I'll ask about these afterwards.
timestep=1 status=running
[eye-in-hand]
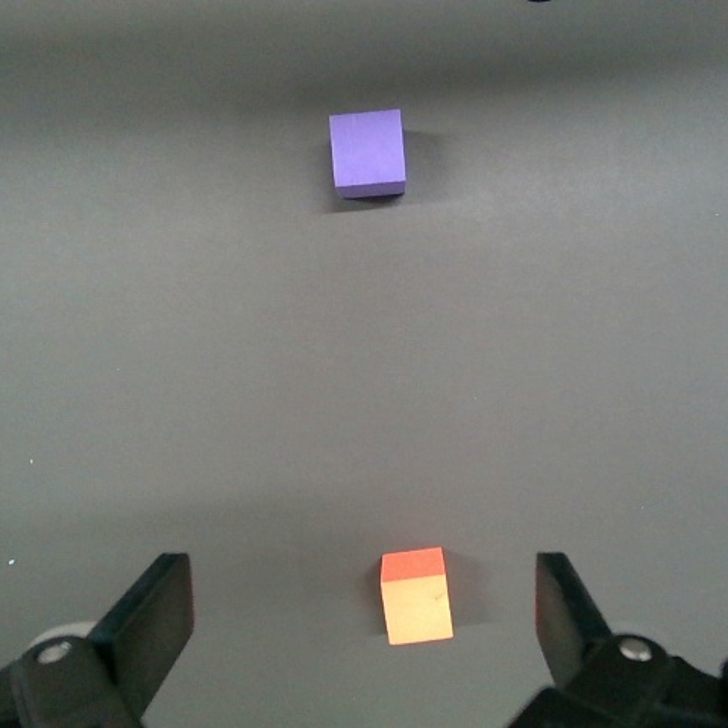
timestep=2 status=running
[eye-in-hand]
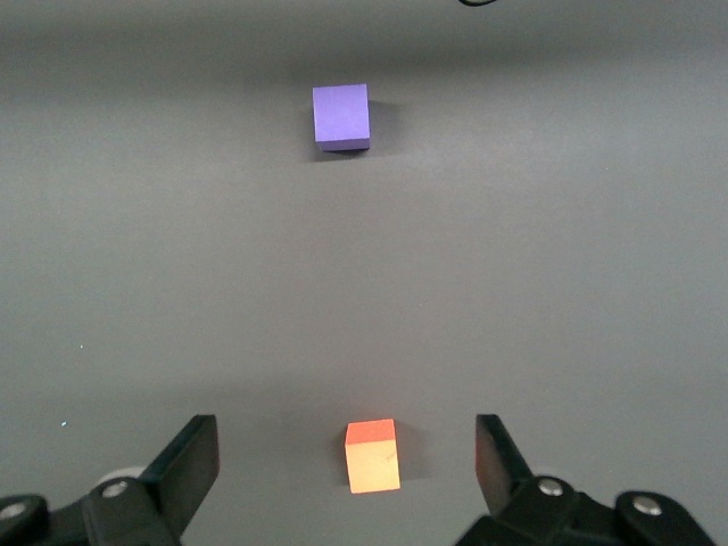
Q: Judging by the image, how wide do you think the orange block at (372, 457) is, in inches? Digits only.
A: 2.4
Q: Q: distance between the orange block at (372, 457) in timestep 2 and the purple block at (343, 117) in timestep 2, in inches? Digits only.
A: 15.8
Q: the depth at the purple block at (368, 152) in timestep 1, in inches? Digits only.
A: 19.8
